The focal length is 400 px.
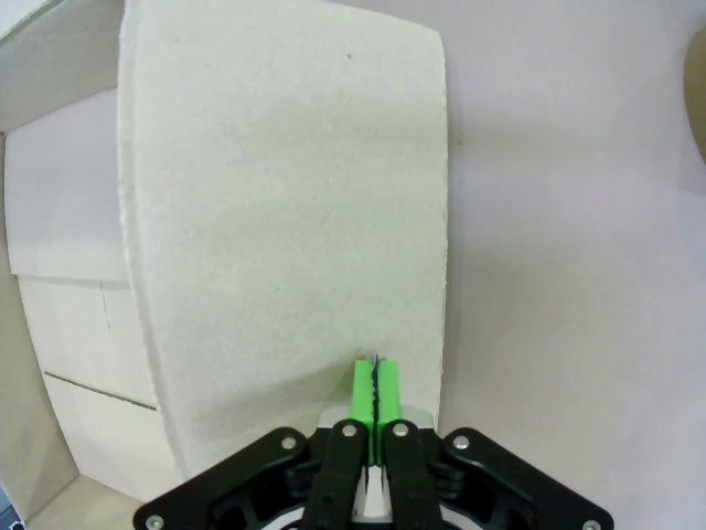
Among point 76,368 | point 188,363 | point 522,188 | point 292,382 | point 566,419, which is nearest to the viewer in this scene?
point 188,363

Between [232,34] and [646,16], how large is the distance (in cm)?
20.4

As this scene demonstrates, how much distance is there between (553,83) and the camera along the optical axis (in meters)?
0.154

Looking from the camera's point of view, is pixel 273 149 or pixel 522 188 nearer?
pixel 273 149

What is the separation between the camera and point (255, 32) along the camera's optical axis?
103mm

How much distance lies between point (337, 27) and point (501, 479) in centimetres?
14.8

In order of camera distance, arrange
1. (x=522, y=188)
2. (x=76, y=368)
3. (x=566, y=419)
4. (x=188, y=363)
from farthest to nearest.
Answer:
1. (x=76, y=368)
2. (x=566, y=419)
3. (x=522, y=188)
4. (x=188, y=363)

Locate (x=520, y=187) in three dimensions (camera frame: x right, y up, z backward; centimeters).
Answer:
(7.9, 4.1, -17.1)

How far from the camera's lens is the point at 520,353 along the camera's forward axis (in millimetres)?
189

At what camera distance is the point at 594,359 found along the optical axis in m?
0.181

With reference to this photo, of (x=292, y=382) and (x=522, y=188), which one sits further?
(x=522, y=188)

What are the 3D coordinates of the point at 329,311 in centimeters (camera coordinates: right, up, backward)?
(-0.8, -1.3, -13.8)

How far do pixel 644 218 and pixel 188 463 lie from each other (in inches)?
9.01

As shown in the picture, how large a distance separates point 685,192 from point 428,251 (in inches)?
5.79

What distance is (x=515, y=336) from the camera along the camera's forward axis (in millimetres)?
188

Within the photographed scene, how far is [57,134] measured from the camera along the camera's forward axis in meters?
0.211

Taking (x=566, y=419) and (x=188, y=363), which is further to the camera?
(x=566, y=419)

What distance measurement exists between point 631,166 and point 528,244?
6.9 centimetres

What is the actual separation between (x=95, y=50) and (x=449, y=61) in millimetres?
167

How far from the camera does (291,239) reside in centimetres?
12.5

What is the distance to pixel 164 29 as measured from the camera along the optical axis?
89mm

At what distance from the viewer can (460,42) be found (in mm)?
159

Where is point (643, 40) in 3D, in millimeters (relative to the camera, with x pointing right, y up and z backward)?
(150, 121, -135)
